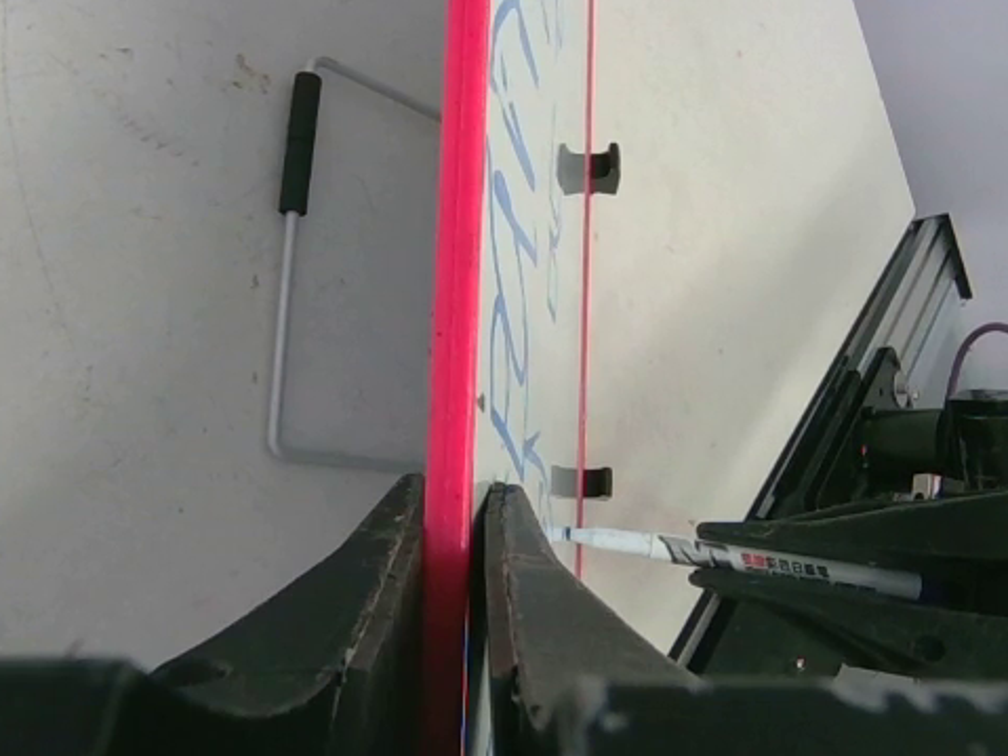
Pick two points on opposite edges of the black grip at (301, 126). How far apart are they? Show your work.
Physical size ≈ 5.3 cm
Endpoints: (292, 210), (308, 72)
Apparent size = √((308 − 292)² + (210 − 72)²) = 139 px
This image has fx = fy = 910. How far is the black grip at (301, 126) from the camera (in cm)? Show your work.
Distance = focal length × physical size / apparent size = 910 × 5.3 / 139 = 34.7 cm
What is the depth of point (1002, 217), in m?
0.831
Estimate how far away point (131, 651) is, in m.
0.283
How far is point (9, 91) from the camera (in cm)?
26.6
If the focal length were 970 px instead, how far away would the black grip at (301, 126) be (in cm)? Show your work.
Distance = focal length × physical size / apparent size = 970 × 5.3 / 139 = 37.0 cm
